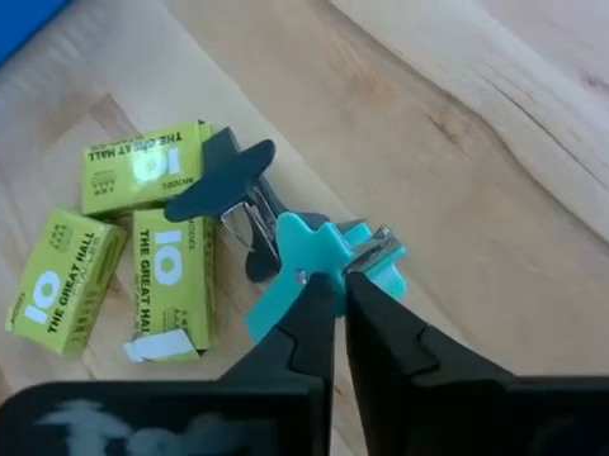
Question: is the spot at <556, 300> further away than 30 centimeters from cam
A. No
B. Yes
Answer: A

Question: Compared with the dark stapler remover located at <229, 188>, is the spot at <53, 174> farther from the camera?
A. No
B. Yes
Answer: B

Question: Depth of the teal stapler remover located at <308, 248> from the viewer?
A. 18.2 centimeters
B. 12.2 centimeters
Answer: B

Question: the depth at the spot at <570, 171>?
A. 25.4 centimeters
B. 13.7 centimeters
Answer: B

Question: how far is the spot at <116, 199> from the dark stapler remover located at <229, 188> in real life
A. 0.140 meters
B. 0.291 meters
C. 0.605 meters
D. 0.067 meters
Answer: D

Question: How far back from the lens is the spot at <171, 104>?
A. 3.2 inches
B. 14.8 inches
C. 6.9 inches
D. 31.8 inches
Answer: C

